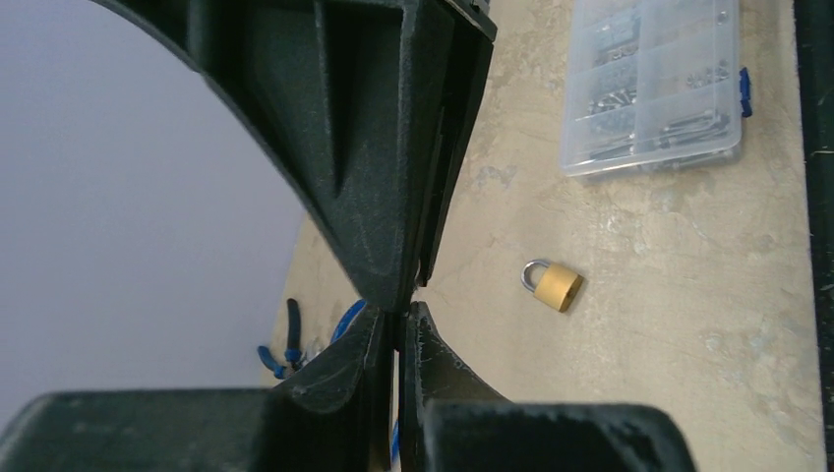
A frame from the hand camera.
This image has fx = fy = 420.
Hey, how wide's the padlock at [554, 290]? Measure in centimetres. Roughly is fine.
4
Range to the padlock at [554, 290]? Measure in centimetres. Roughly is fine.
37
